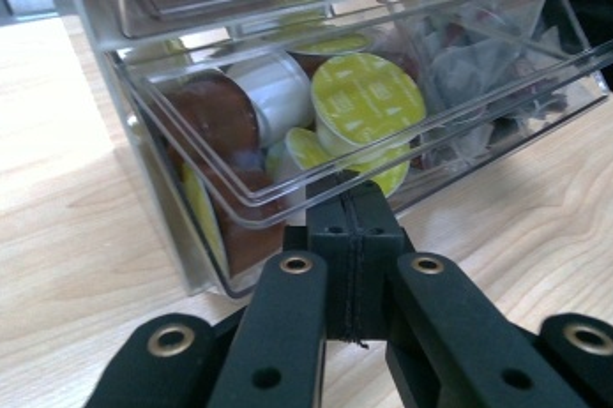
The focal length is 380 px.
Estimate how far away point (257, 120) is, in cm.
17.6
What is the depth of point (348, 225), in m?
0.093
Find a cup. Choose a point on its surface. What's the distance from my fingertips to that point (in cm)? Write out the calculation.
Where the fingertips would meet: at (331, 195), depth ≈ 10.8 cm
Cup: at (269, 75), depth ≈ 17.8 cm
Forward = object depth - fingertip depth = 17.8 - 10.8 = 7.0 cm
Right of the fingertips ≈ -2.6 cm
Down from the fingertips ≈ -5.9 cm
Straight-line distance = √(forward² + right² + down²) = √(7.0² + (-2.6)² + (-5.9)²) = 9.5 cm
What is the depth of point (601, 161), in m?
0.321
